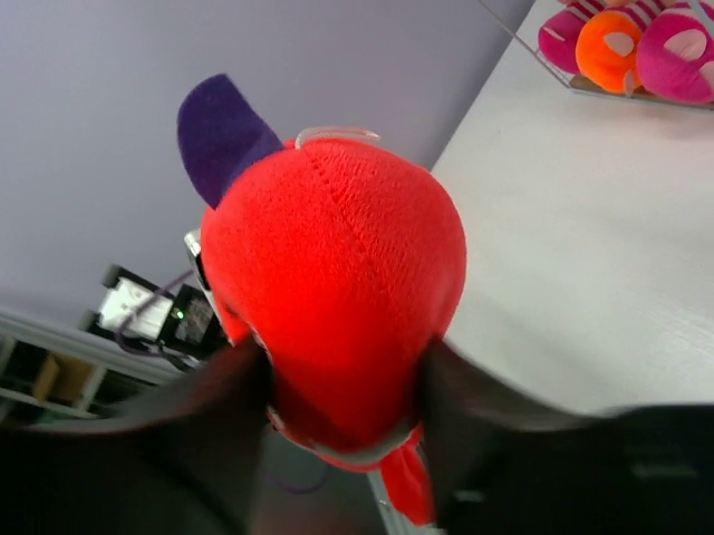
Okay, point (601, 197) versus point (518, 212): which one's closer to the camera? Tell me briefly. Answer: Point (601, 197) is in front.
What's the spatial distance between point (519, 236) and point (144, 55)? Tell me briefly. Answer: approx 64.2 cm
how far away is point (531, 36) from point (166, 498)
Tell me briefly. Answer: About 91.3 cm.
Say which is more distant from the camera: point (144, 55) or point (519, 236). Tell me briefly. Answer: My answer is point (144, 55).
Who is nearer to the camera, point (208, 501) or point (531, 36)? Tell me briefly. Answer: It looks like point (208, 501) is nearer.
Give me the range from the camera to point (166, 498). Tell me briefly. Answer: 6.5 cm from the camera.
